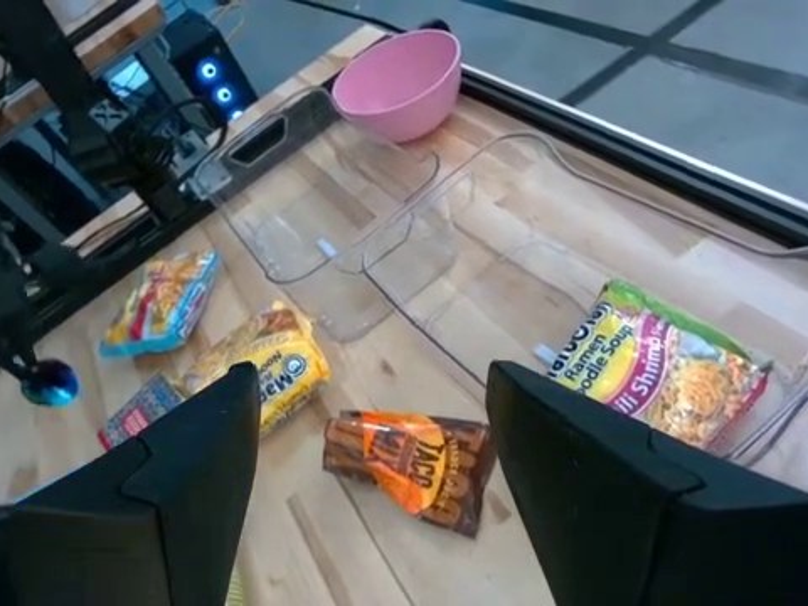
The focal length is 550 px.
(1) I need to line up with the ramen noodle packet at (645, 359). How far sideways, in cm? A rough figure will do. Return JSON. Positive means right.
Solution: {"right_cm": 18}
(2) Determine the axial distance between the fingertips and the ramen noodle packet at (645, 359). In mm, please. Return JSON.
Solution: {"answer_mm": 202}
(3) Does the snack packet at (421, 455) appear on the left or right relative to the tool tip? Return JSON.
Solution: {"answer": "right"}
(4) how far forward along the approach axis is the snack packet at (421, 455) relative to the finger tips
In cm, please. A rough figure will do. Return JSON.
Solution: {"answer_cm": 23}
